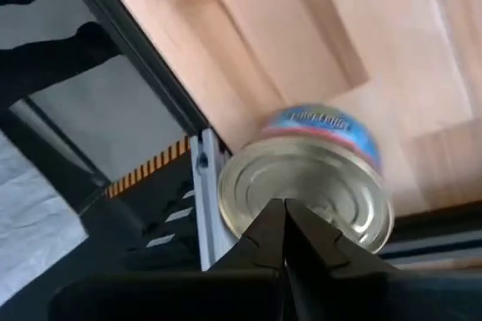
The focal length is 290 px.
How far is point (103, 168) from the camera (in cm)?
152.8
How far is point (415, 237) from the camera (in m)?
0.171
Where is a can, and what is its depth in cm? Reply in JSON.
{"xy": [310, 161], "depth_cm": 13.0}
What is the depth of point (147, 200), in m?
1.583
